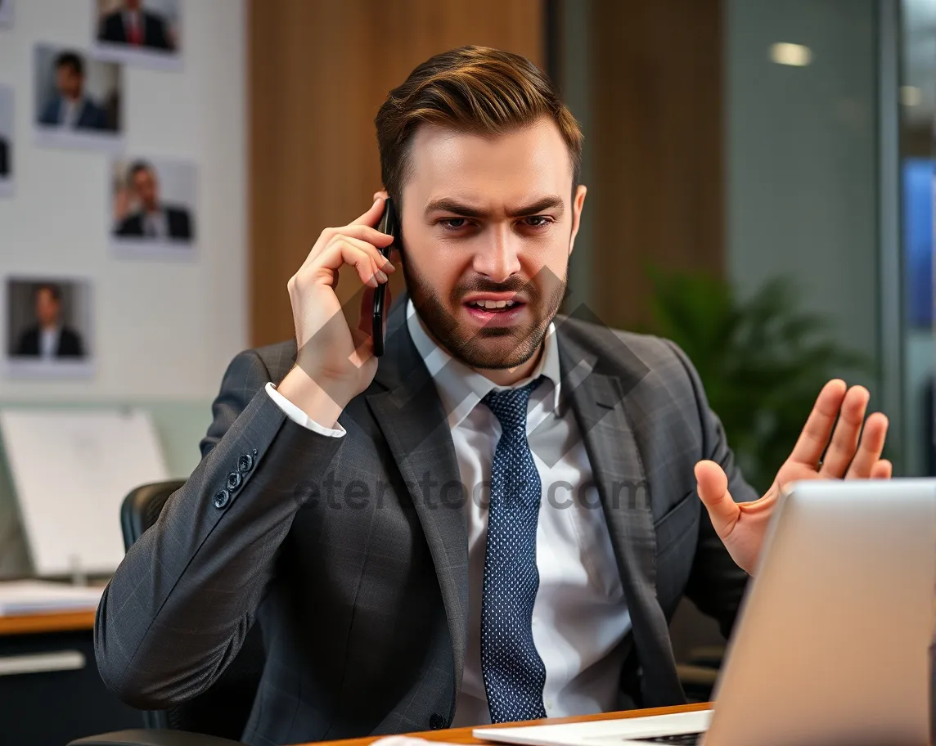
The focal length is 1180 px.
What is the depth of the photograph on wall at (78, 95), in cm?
297.1
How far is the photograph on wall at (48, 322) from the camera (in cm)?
291.4
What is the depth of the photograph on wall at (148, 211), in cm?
308.2
